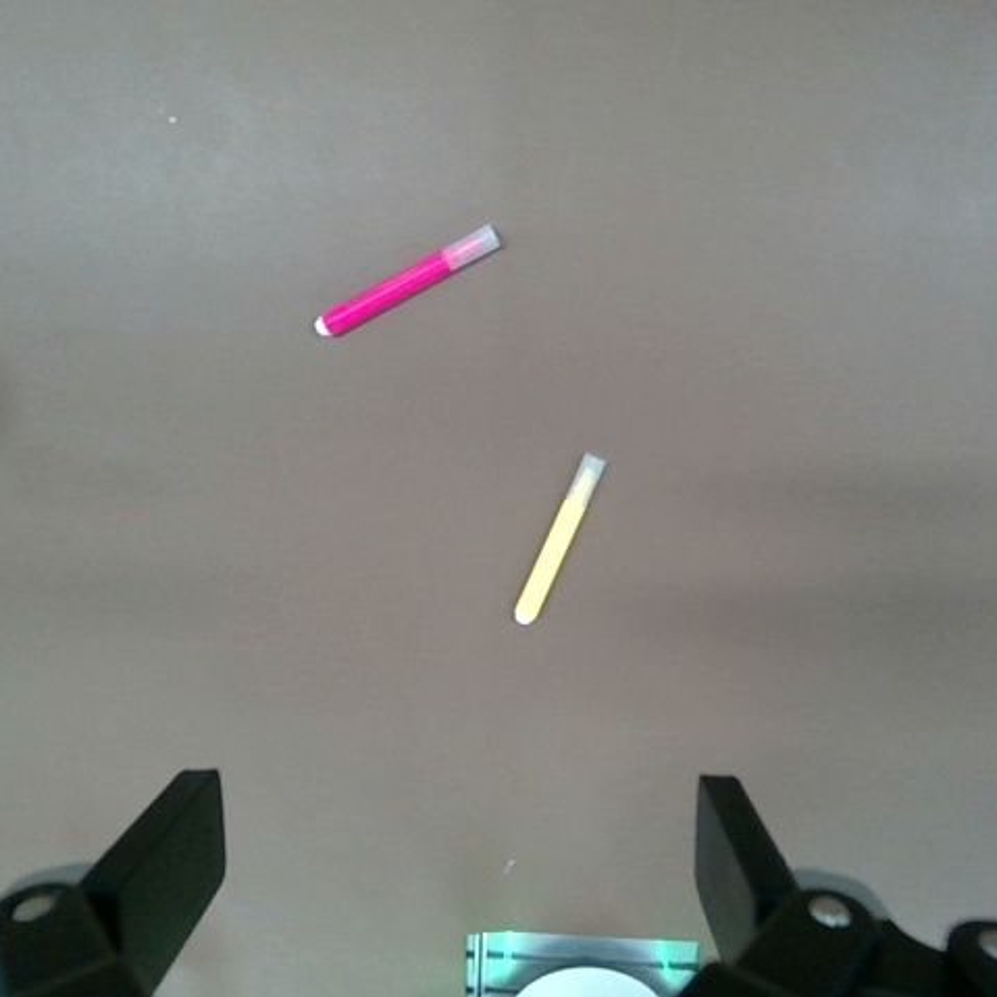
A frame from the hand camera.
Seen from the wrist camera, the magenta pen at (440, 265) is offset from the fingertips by 3.8 cm left.
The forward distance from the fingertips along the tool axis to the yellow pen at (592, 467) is 40.0 cm.
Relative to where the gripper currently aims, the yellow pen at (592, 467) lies 6.3 cm right and 3.8 cm up.
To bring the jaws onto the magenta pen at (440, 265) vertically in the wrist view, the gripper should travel 17.1 cm up.
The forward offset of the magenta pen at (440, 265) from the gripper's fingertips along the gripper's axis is 38.3 cm.
